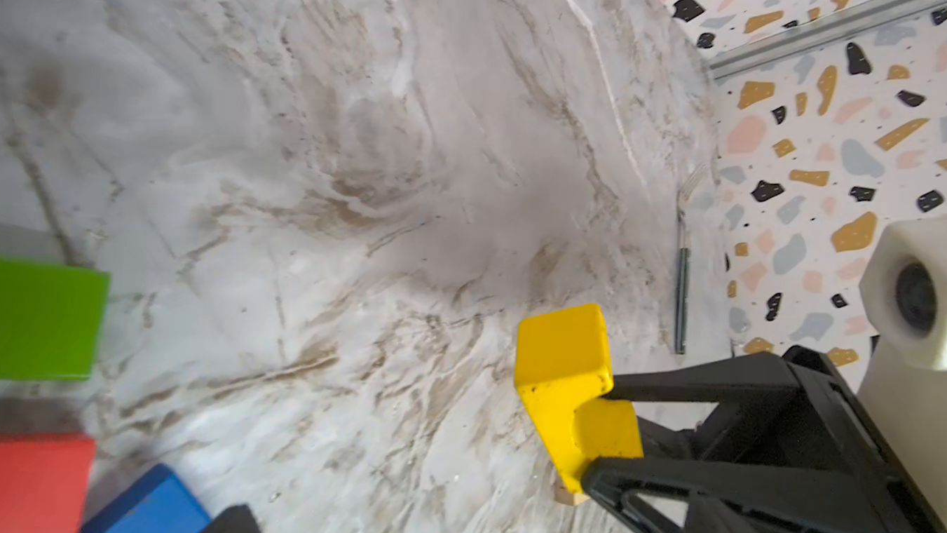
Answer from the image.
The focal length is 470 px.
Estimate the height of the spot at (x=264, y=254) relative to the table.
0.0 cm

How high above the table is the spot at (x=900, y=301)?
18.7 cm

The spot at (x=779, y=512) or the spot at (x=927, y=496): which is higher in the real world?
the spot at (x=927, y=496)

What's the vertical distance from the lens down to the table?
18.6 cm

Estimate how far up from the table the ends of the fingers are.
11.9 cm

